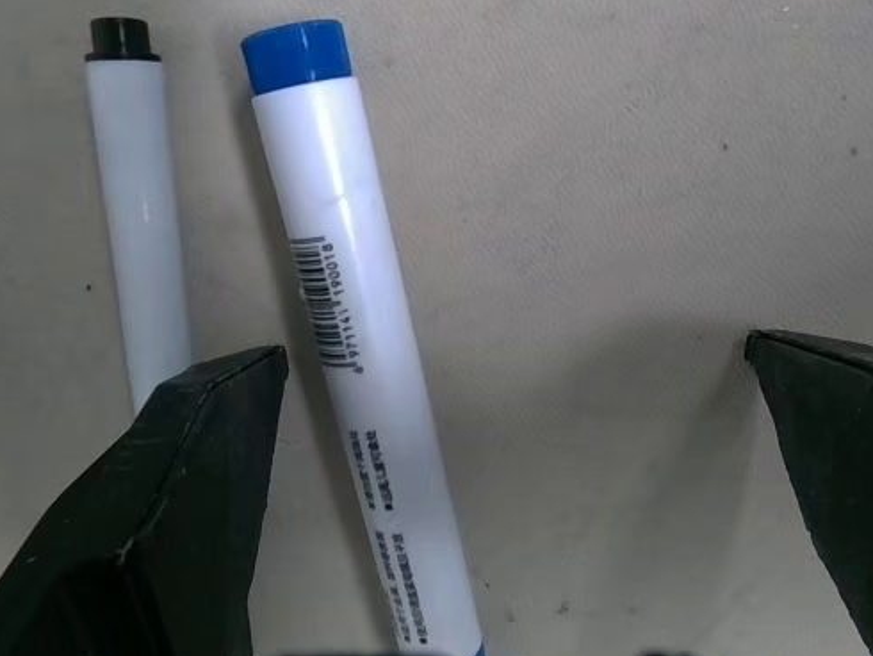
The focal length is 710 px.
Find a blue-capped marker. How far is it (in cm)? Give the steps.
Pixel: (360, 387)
Opposite edges: (327, 380), (420, 357)
Size in pixels = √((420 - 327)² + (380 - 357)²) = 96 px
True size ≈ 1.4 cm
Depth = focal length × true size / size in pixels = 710 × 1.4 / 96 = 10.4 cm
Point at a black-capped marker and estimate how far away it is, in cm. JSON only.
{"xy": [132, 236], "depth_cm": 9.1}
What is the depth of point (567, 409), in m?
0.11
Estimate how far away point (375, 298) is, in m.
0.10
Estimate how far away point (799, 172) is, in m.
0.10
